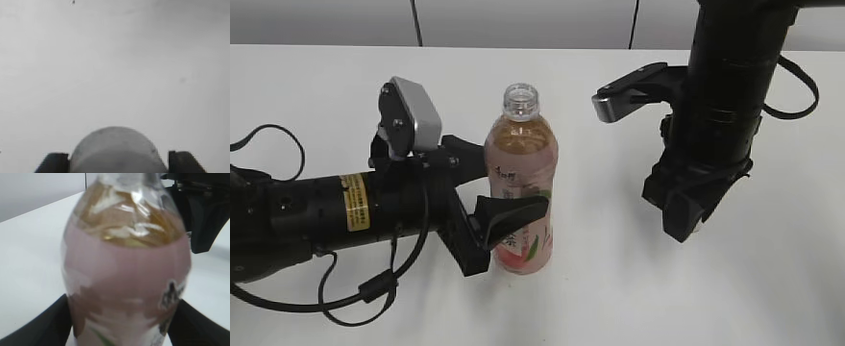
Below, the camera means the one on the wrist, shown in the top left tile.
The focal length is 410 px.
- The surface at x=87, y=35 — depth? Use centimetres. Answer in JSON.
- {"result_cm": 19.7}
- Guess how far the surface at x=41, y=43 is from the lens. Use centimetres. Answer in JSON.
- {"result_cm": 20.3}
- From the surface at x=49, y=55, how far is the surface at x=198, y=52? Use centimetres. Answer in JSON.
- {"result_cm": 7.4}
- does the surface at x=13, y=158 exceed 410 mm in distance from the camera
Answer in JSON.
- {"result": false}
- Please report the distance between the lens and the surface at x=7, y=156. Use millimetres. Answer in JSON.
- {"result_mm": 238}
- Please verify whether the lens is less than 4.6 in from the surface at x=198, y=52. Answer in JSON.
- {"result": false}
